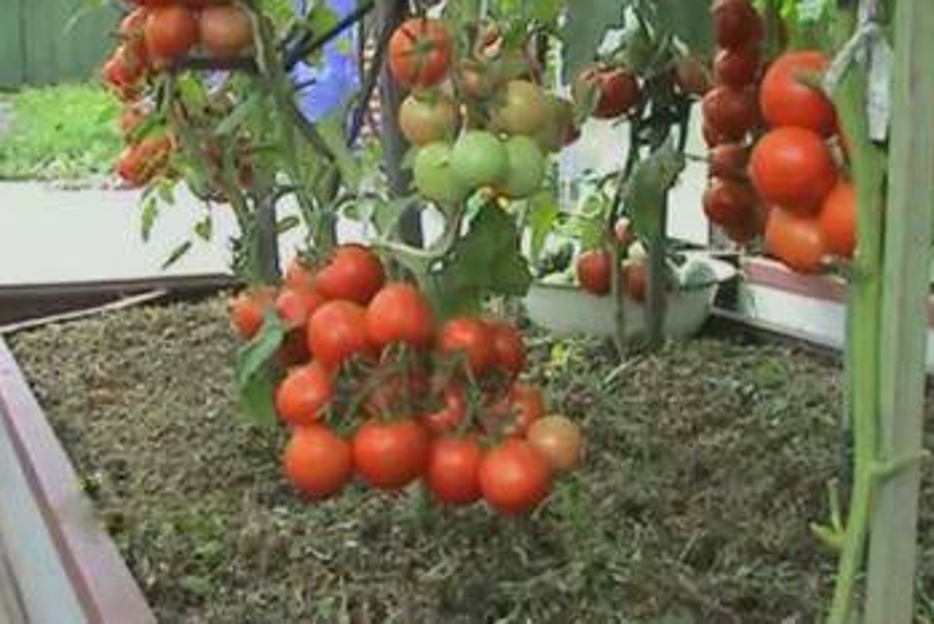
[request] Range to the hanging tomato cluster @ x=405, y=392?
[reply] Close to 7.4 feet.
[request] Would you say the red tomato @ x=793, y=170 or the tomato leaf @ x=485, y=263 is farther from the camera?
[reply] Farther: the tomato leaf
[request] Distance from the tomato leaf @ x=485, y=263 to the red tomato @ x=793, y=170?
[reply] roughly 2.4 feet
